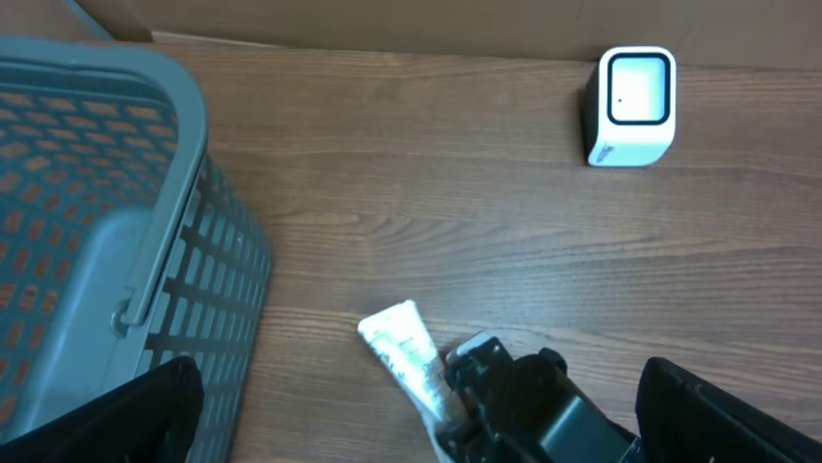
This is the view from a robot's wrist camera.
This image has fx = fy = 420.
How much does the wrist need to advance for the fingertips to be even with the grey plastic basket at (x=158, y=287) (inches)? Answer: Around 5.2 inches.
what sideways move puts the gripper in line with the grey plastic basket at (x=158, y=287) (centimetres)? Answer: 14.9 centimetres to the left.
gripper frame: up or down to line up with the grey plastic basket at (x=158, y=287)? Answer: Down.
